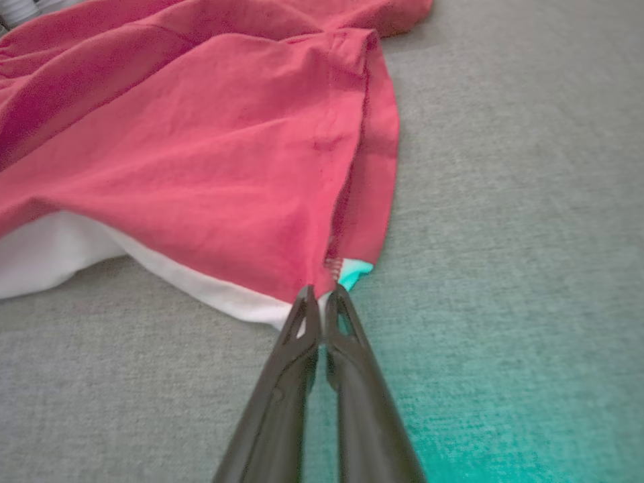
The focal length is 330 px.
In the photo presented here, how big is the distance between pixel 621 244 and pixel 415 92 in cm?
10.8

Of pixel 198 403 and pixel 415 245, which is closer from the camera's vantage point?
pixel 198 403

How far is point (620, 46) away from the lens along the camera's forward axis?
17.0 centimetres

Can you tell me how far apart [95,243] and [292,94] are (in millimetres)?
105

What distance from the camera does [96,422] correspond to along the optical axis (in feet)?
0.324

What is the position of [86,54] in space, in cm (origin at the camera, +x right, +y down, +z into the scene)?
(-11.2, -8.9, 15.9)

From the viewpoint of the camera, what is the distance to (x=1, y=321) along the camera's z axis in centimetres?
12.3

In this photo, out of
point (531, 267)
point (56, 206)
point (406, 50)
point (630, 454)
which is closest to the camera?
point (630, 454)

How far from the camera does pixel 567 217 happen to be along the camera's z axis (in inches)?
4.61

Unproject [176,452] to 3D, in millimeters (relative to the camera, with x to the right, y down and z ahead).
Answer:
(-43, 62, 92)

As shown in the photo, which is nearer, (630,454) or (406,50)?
(630,454)

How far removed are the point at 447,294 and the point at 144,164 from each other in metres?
0.130

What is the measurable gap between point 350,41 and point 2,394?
203 mm

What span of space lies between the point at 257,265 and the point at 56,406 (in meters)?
0.082

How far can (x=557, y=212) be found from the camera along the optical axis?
119 millimetres

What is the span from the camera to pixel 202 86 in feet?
0.522

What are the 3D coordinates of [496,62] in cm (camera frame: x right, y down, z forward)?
(8.9, -9.1, 17.3)

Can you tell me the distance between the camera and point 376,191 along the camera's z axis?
130mm

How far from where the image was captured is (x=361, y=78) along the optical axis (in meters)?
0.158

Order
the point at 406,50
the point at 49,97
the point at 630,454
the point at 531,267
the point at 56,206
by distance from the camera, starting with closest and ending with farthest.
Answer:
1. the point at 630,454
2. the point at 531,267
3. the point at 56,206
4. the point at 49,97
5. the point at 406,50

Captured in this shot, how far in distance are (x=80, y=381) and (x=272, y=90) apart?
0.139 meters

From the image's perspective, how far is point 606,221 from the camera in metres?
0.114

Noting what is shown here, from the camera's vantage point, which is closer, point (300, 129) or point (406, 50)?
point (300, 129)
